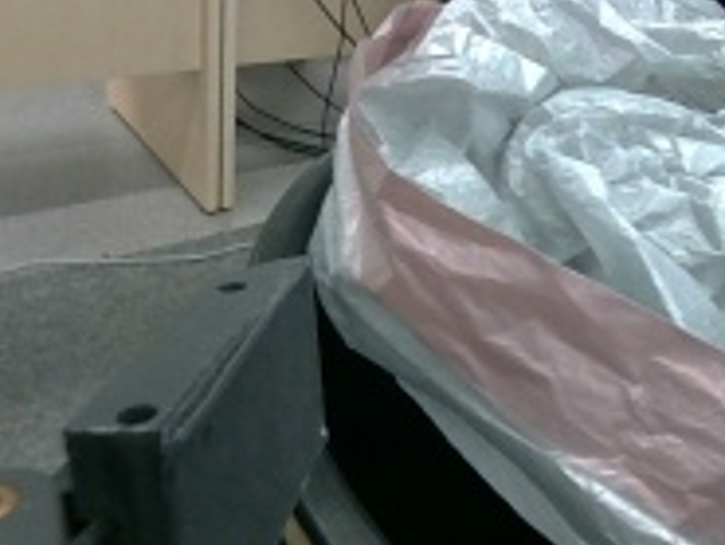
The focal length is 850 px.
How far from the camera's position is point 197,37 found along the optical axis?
1.681m

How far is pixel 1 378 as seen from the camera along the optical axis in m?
1.453

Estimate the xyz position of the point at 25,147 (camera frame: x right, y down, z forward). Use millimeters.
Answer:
(-723, -280, 2060)

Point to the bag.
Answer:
[691,205]

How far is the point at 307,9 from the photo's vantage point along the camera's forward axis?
5.693 feet

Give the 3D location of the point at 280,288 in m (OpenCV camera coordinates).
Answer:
(-0.008, 0.002, 0.095)

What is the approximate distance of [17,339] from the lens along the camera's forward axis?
5.016ft

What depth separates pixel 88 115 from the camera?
7.246ft

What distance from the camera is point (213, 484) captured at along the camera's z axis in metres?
0.079

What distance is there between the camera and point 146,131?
2073 millimetres

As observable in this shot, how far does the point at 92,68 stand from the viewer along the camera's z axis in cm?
161.0
